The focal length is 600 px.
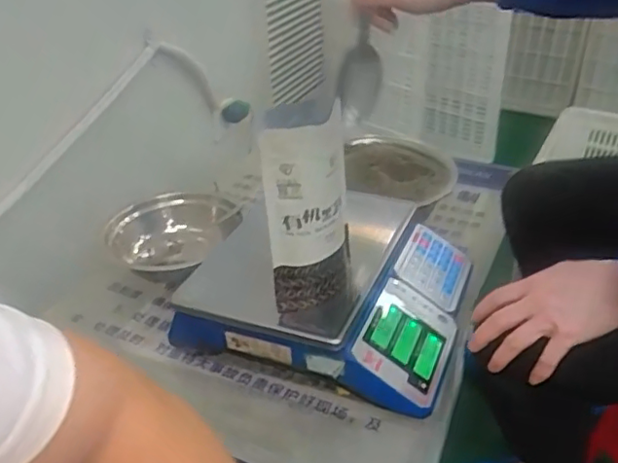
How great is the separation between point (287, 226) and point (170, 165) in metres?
0.913

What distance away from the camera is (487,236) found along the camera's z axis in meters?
1.011

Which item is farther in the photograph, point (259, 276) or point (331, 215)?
point (259, 276)

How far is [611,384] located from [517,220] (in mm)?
420

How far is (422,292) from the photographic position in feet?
2.535

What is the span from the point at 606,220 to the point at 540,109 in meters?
1.810

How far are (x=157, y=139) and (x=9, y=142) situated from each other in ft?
1.473

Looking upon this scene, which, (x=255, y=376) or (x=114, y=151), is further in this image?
(x=114, y=151)

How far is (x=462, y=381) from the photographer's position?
47.06 inches

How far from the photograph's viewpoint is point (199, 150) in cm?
141.3

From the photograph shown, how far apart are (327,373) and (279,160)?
0.252 metres

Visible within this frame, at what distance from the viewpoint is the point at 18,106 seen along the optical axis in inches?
40.18

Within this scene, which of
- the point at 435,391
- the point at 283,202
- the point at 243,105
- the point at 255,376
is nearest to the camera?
the point at 283,202

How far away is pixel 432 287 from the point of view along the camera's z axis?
30.99 inches

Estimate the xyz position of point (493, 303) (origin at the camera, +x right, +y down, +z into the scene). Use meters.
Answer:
(0.203, 0.080, 0.649)

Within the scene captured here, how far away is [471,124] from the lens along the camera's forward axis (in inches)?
85.02

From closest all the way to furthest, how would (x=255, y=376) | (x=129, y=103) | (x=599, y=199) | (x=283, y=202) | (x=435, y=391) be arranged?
(x=283, y=202), (x=435, y=391), (x=255, y=376), (x=599, y=199), (x=129, y=103)

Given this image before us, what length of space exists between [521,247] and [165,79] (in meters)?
0.816

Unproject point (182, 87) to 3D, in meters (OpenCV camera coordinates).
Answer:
(-0.274, -0.313, 1.321)

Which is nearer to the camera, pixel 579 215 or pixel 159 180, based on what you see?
pixel 579 215

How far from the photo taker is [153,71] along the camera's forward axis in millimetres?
1323

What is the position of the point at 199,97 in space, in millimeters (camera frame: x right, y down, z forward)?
(-246, -300, 1364)

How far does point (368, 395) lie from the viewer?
668mm
